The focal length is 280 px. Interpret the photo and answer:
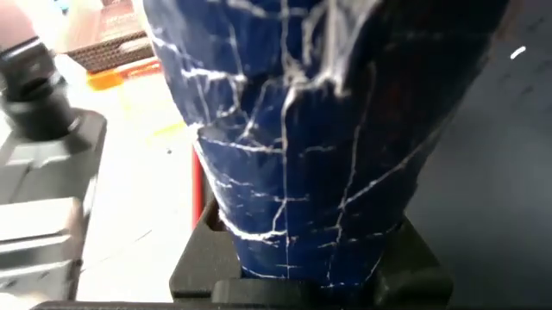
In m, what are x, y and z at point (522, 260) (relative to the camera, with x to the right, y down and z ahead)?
(0.161, 0.069, 0.181)

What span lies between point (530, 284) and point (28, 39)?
1.832ft

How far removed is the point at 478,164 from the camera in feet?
0.76

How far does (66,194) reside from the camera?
1.257ft

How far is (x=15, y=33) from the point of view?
345 millimetres

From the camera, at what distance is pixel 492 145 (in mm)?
242

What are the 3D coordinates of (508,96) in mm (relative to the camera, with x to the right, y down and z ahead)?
(223, -56, 266)

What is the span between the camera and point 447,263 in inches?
7.32

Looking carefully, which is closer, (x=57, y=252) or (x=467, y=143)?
(x=467, y=143)

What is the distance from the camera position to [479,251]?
18.8 centimetres

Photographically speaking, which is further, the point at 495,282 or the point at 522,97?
the point at 522,97

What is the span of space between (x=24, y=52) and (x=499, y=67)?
1.783ft

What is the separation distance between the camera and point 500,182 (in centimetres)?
21.9

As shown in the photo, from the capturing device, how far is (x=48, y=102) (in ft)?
1.32

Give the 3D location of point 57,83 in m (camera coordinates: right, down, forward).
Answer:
(-0.322, -0.105, 0.415)

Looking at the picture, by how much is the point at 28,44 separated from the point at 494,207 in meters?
0.53

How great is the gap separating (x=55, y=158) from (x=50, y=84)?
0.11 metres

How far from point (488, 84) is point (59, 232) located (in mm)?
516

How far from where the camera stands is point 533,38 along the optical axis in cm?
23.6

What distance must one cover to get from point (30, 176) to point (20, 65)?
15.1cm

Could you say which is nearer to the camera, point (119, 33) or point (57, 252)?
point (57, 252)

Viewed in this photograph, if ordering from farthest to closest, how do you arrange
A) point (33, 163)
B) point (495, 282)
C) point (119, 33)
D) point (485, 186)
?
point (119, 33) → point (33, 163) → point (485, 186) → point (495, 282)

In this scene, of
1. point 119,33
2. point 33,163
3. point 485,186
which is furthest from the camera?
point 119,33
